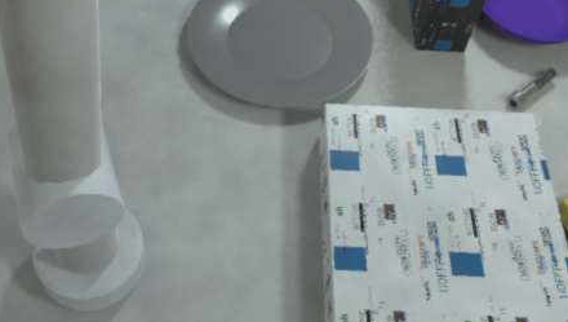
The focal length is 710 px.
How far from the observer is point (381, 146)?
0.682 m

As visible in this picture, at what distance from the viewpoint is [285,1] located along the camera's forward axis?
85.1 cm

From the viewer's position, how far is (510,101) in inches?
31.04

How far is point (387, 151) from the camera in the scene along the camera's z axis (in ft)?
2.230

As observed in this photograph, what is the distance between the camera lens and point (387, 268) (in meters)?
0.615

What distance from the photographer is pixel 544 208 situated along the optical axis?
659 millimetres

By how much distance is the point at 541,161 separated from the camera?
0.687m

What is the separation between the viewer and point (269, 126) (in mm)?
756

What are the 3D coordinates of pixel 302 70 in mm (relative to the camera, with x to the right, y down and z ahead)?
(21, -102, 795)

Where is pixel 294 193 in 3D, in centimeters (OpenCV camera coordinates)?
(1.0, 3.2, 71.4)

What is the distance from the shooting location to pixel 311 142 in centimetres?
74.8

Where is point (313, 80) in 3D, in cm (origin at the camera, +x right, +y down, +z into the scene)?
(3.2, -8.9, 78.2)
